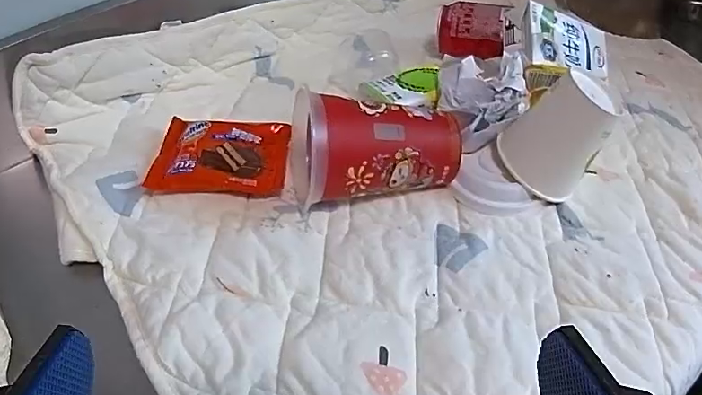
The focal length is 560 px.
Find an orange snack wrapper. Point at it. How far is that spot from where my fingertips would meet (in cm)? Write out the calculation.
Where the fingertips would meet: at (315, 319), depth ~ 13.1 cm
Orange snack wrapper: at (215, 157), depth ~ 42.5 cm
Forward = object depth - fingertip depth = 42.5 - 13.1 = 29.4 cm
Right of the fingertips ~ -7.7 cm
Down from the fingertips ~ -4.8 cm
Distance = sqrt(forward**2 + right**2 + down**2) = sqrt(29.4**2 + (-7.7)**2 + (-4.8)**2) = 30.8 cm
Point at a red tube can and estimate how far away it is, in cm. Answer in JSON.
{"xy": [378, 155], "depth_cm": 37.4}
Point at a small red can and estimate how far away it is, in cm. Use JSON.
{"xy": [473, 29], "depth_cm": 53.5}
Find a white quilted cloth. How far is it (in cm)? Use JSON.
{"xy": [356, 313], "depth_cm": 33.2}
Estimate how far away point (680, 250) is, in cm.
34.5
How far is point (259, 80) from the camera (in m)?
0.572
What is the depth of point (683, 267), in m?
0.332
